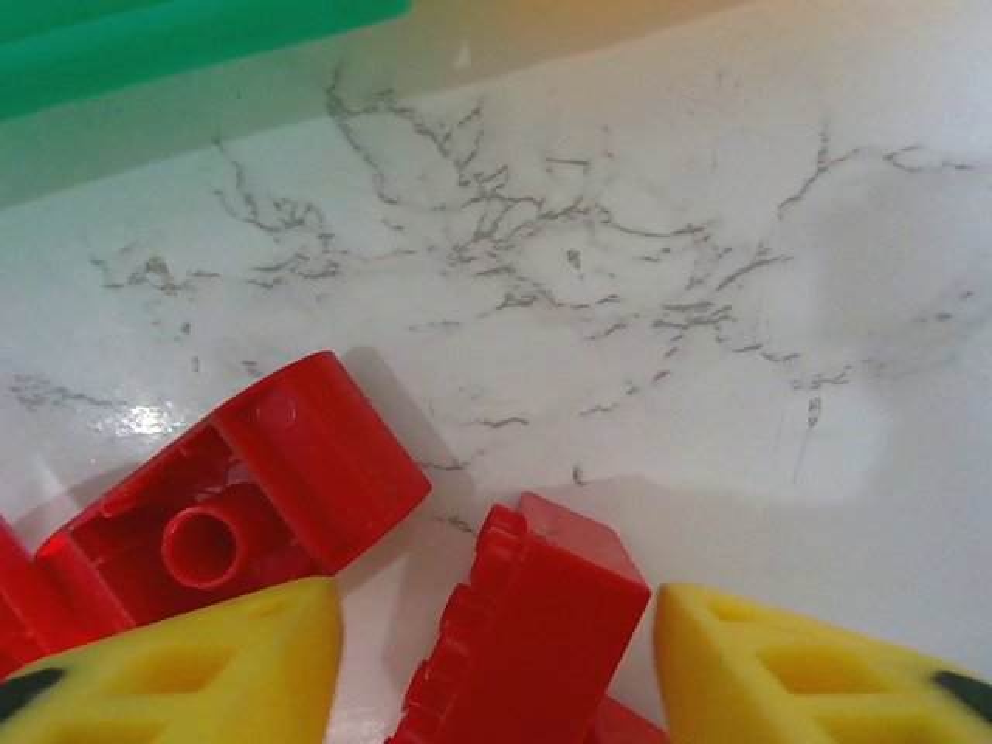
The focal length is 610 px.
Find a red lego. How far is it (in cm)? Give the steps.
Position in the image: (538, 626)
Edges: (444, 609), (606, 684)
Size in the image = √((606 - 444)² + (684 - 609)²) = 179 px
Physical size ≈ 2.6 cm
Distance from the camera = focal length · physical size / size in the image = 610 · 2.6 / 179 = 8.9 cm
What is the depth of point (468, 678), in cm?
8.9
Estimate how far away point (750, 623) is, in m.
0.075
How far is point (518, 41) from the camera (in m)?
0.114
